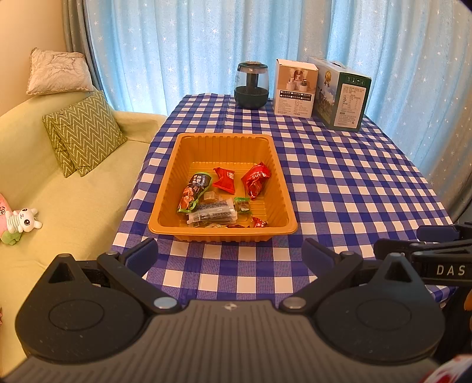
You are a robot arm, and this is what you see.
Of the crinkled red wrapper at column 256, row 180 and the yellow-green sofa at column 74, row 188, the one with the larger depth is the yellow-green sofa.
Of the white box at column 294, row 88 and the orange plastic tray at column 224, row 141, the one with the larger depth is the white box.
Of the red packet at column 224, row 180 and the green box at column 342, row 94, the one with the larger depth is the green box.
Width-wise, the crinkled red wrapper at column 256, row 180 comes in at 4.4 cm.
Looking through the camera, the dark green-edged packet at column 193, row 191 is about 40.3 cm away.
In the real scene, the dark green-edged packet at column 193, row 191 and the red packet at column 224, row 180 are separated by 7.4 cm, point to point.
